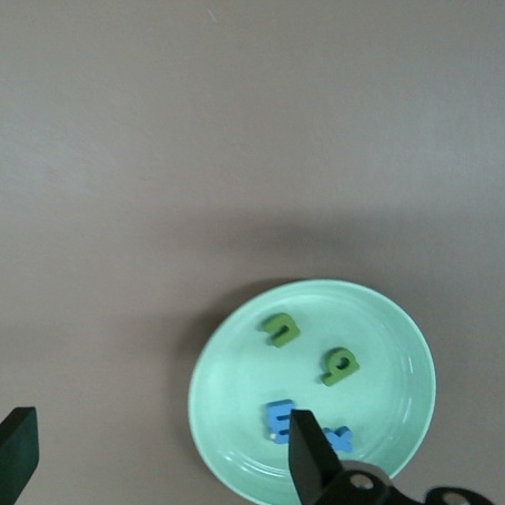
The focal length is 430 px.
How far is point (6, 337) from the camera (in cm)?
35.0
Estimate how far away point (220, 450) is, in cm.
36.3
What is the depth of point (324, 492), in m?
0.103
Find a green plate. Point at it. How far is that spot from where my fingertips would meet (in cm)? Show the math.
Where the fingertips would meet: at (163, 433), depth ≈ 16.4 cm
Green plate: at (384, 402), depth ≈ 37.1 cm
Forward = object depth - fingertip depth = 37.1 - 16.4 = 20.7 cm
Right of the fingertips ≈ 17.9 cm
Down from the fingertips ≈ 5.2 cm
Distance = √(forward² + right² + down²) = √(20.7² + 17.9² + 5.2²) = 27.9 cm
